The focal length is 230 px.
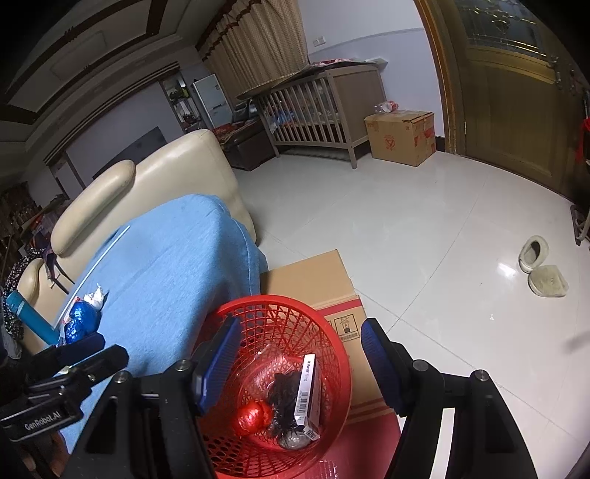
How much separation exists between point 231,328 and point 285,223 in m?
1.414

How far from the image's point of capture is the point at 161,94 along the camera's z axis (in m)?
3.019

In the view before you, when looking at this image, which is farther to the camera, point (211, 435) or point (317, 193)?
point (317, 193)

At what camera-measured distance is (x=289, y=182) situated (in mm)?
1934

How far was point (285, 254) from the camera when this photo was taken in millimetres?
1263

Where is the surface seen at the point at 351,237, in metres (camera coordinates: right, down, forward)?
(0.284, -0.119, 1.183)

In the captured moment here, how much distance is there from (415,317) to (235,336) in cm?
82.4

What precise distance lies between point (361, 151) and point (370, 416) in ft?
6.902

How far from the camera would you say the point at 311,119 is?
172.3 cm

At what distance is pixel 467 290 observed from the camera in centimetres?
73.4

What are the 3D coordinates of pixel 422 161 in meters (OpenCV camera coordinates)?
(1.008, -0.796, 1.514)

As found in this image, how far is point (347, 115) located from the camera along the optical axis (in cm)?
145.0

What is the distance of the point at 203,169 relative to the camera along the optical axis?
2.730ft

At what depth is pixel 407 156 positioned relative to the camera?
4.888 ft

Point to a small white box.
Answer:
[308, 391]

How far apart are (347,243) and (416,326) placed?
0.566 meters

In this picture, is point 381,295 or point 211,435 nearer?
point 211,435

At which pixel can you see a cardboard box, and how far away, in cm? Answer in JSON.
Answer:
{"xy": [313, 276], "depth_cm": 46.8}

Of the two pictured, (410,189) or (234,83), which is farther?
(234,83)
